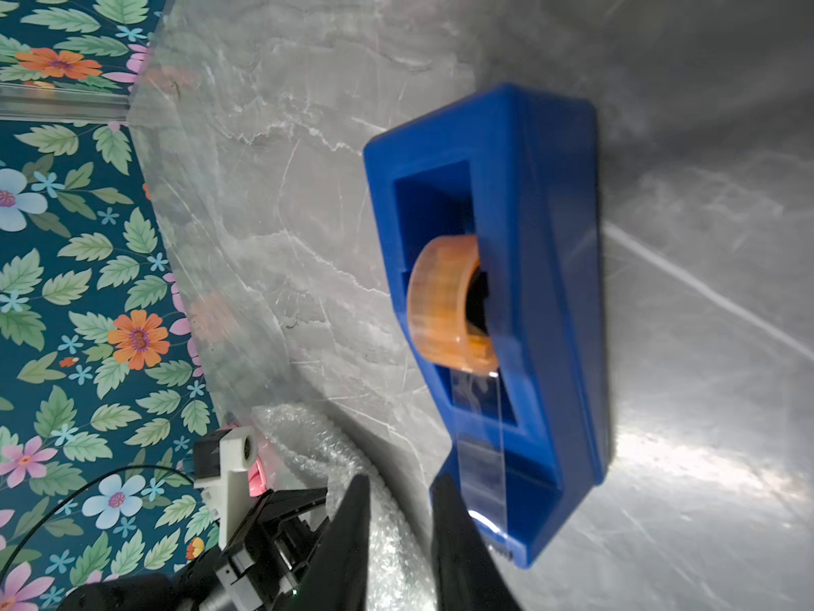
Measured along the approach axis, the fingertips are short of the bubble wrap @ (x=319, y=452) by 17.2 centimetres.
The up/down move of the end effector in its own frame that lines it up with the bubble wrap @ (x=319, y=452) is 18.2 centimetres down.
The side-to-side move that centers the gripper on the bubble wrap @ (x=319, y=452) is 5.9 centimetres left.
